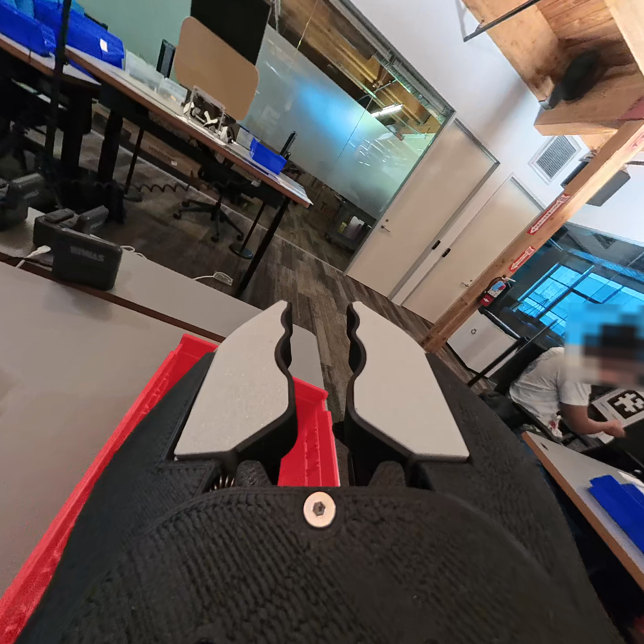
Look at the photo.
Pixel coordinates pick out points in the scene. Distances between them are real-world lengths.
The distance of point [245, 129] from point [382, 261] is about 2.52 m.
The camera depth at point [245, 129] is 2.89 m.
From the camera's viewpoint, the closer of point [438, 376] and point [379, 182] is point [438, 376].
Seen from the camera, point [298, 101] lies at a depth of 3.10 m.
